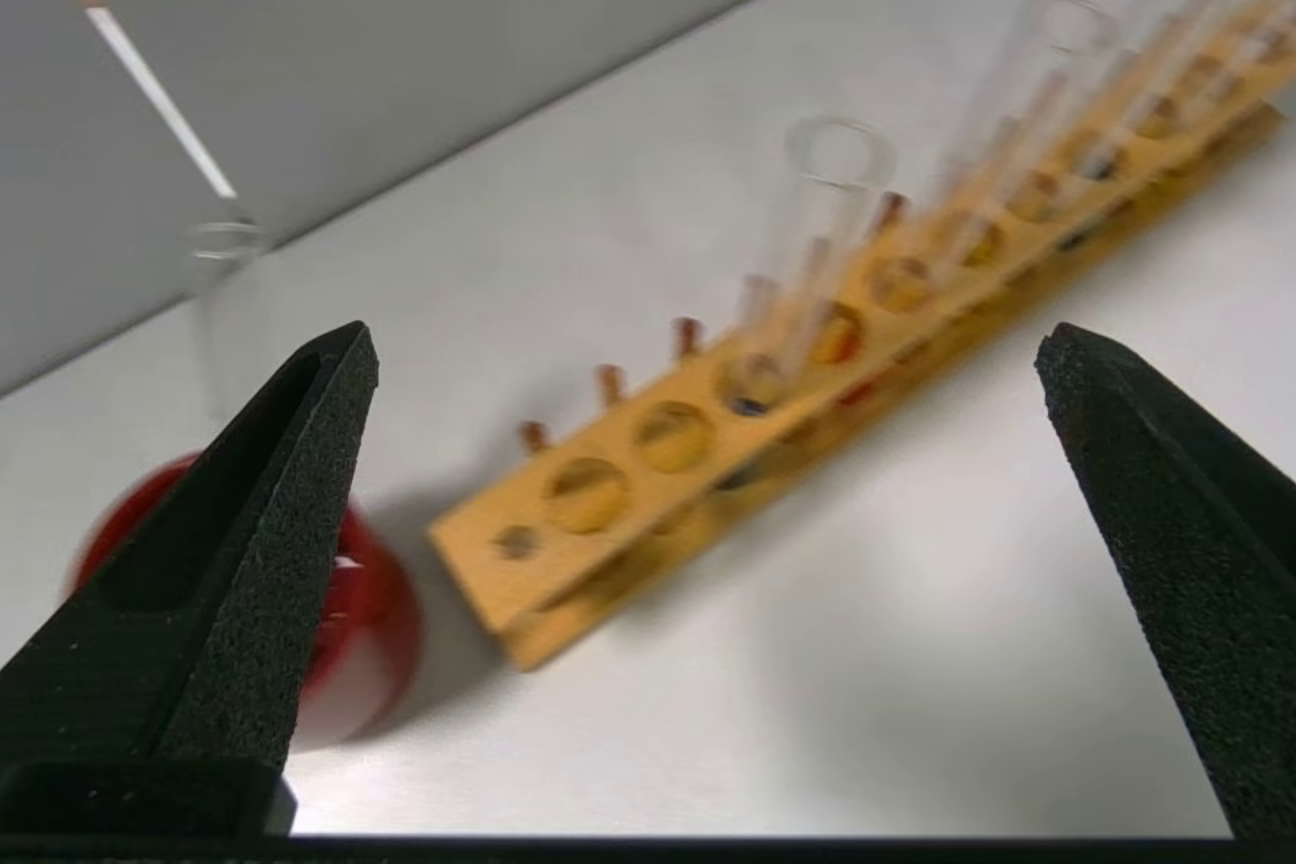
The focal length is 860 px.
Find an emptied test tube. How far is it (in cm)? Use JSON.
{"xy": [227, 286], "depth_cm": 38.5}
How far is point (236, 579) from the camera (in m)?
0.077
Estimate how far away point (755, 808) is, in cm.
28.2
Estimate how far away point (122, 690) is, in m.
0.066
